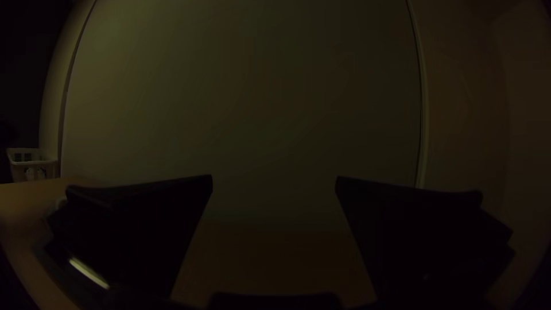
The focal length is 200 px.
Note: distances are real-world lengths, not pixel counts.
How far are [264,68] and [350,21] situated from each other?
15.04 inches

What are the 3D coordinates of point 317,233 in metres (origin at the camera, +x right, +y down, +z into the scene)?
(0.133, 0.316, 0.541)

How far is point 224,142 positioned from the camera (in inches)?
23.87

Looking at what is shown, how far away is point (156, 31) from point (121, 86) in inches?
10.76

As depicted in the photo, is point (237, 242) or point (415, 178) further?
point (415, 178)

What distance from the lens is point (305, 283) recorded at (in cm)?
29.4

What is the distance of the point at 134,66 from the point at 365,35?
91.8 centimetres

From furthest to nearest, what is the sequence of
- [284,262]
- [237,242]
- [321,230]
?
[321,230] → [237,242] → [284,262]

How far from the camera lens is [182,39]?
630 millimetres

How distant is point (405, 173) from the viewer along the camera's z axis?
0.589 metres

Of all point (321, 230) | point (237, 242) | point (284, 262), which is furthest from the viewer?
point (321, 230)

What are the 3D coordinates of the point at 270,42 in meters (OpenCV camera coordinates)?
(-0.015, -0.299, 0.622)

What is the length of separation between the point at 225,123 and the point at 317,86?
31.6 centimetres

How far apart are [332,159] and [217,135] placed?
14.61 inches

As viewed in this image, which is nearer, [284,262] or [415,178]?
[284,262]

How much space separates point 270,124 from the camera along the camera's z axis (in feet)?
1.991

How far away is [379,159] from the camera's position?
0.594 meters

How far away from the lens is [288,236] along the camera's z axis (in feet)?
1.684

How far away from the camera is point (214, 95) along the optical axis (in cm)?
61.6

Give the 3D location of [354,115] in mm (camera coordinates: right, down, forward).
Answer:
(262, -52, 605)

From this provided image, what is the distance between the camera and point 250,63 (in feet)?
2.034

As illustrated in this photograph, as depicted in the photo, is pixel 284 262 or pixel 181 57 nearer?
pixel 284 262

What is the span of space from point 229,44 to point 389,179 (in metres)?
0.727
